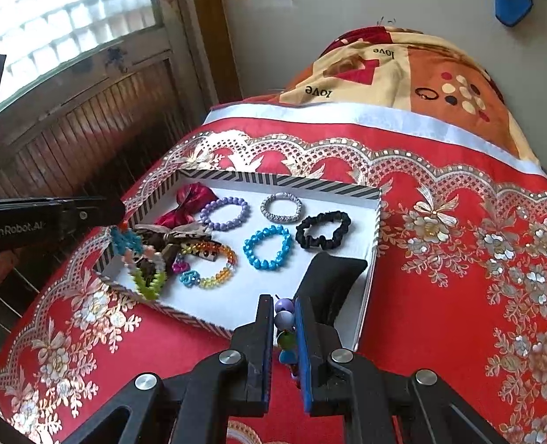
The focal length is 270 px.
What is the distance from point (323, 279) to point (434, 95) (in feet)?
1.467

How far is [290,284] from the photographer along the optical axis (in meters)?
0.287

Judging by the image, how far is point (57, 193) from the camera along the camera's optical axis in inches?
17.29

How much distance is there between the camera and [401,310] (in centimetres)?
24.3

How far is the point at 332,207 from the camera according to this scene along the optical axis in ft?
1.187

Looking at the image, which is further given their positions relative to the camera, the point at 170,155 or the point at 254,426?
the point at 170,155

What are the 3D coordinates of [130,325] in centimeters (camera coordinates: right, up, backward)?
(-17.0, -12.0, -27.3)

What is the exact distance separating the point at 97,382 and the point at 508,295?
0.488 m

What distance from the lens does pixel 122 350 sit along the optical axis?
248 millimetres

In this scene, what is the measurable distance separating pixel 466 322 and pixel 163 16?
2.909ft

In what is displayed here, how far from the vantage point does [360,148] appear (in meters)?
0.403

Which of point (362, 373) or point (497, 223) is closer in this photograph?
point (362, 373)

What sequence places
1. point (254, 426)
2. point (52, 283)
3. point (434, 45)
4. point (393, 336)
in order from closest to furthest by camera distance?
point (254, 426) < point (393, 336) < point (52, 283) < point (434, 45)

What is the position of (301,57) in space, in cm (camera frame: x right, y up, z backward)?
(8.2, 48.9, -69.8)

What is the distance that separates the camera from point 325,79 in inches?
19.11

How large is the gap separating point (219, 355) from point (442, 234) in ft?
1.079

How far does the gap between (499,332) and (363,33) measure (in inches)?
27.53

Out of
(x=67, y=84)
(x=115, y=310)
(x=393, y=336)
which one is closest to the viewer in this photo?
(x=393, y=336)

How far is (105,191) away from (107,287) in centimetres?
33.3

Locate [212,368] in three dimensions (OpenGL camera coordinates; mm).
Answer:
(-18, -43, -71)

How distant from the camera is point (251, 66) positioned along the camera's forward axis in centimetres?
78.5

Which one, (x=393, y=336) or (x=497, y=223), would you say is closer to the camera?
(x=393, y=336)

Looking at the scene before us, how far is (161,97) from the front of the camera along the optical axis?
63.8 centimetres
